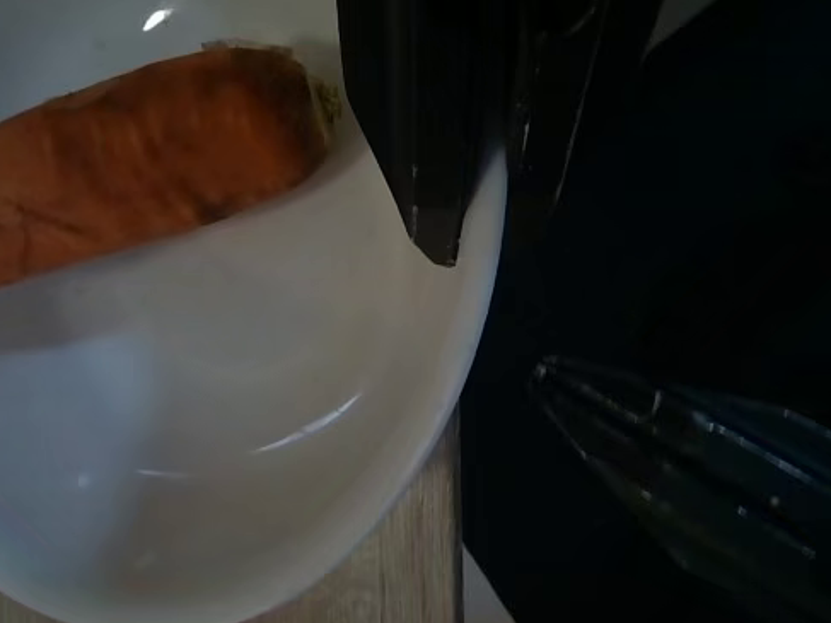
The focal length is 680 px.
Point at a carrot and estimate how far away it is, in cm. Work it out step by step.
Pixel: (65, 174)
Endpoints: (60, 97), (112, 251)
Span in pixels = √((112 − 60)² + (251 − 97)²) = 163 px
Physical span ≈ 2.9 cm
Distance = focal length × physical span / span in pixels = 680 × 2.9 / 163 = 12.1 cm
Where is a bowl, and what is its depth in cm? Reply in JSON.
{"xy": [200, 480], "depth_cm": 14.2}
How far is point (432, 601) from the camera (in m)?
0.170
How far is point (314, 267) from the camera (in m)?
0.135
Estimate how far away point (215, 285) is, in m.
0.147
